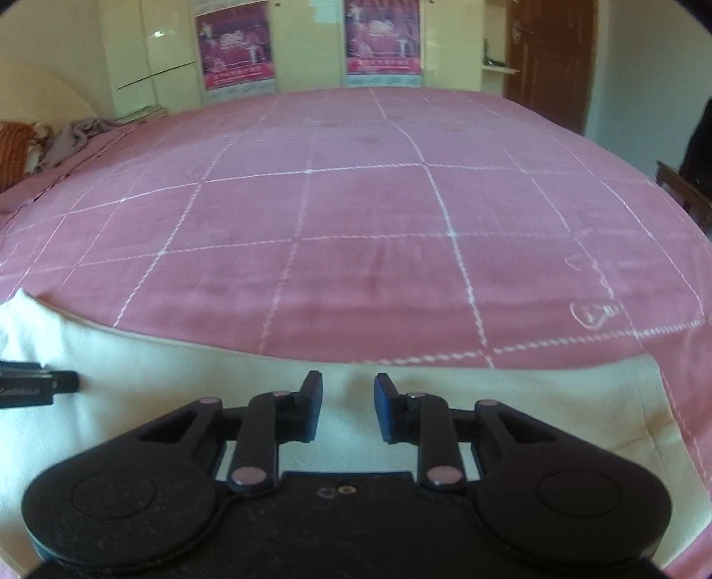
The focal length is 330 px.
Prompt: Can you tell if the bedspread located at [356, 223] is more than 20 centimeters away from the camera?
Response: Yes.

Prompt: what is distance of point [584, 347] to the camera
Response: 19.9 centimeters.

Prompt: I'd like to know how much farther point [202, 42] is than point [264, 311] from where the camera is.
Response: 94.7 centimeters.

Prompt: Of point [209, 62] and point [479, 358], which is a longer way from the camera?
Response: Point [209, 62].

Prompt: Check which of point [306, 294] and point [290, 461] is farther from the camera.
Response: Point [306, 294].

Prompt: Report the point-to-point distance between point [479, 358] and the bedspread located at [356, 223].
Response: 18.7 centimeters.

